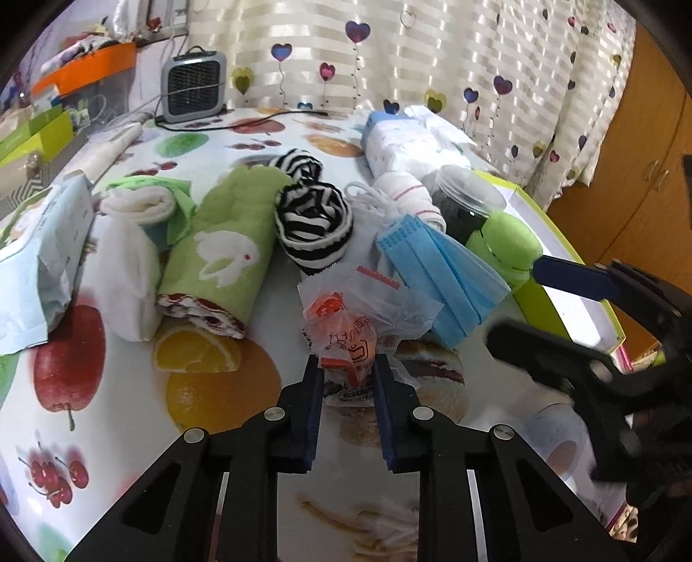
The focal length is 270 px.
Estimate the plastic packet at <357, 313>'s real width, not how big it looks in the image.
1.9 inches.
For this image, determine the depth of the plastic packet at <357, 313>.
4.6 inches.
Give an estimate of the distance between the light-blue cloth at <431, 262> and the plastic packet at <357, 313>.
1.8 inches.
